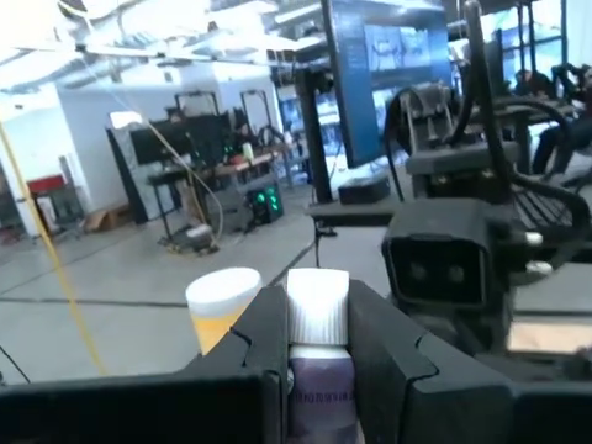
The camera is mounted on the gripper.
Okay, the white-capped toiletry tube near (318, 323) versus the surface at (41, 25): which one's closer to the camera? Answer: The white-capped toiletry tube near (318, 323).
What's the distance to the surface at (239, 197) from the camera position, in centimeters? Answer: 522.2 centimeters.
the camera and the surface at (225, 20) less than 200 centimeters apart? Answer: No.
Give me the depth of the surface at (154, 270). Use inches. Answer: 169.8 inches.
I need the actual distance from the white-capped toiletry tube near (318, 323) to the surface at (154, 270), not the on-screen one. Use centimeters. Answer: 452.7 centimeters.
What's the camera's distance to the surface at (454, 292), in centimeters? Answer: 19.9 centimeters.
